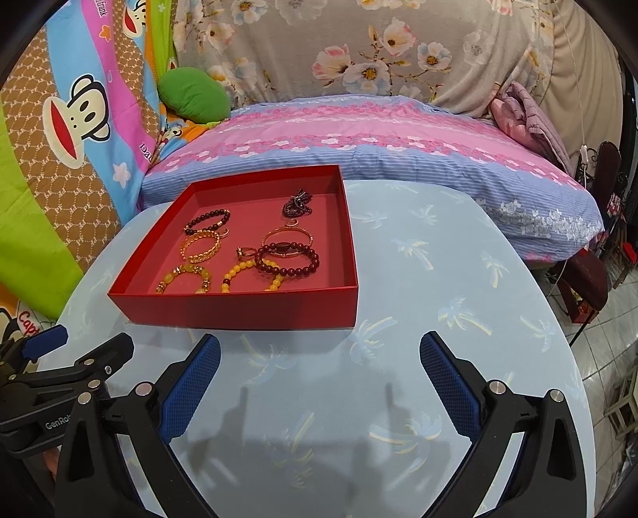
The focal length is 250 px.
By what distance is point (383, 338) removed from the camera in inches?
7.53

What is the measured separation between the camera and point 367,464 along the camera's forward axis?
121 millimetres

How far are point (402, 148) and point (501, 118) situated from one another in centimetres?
82.2

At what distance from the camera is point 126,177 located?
39.1 centimetres

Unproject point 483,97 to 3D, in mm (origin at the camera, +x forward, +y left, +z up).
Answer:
(740, -745, 781)

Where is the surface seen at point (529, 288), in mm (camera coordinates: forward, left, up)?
(207, -239, -23)

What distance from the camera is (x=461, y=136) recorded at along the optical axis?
576mm

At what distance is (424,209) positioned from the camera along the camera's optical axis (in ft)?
1.058

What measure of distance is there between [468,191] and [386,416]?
1.450 ft

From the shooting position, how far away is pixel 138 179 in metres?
0.435

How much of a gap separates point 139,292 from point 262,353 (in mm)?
171

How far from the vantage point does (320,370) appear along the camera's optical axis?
0.176 m

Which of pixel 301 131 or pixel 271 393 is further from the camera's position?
pixel 301 131

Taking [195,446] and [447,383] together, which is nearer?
[447,383]

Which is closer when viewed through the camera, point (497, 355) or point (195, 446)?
point (195, 446)

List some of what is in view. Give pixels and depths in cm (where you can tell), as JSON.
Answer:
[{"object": "dark chair", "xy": [585, 279]}, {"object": "maroon bead bracelet", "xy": [288, 259]}, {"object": "red tray", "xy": [239, 314], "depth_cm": 18.5}, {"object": "light blue palm-print cover", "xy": [438, 279], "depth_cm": 23.0}]

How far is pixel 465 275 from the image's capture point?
0.756ft

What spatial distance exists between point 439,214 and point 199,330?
0.328 metres
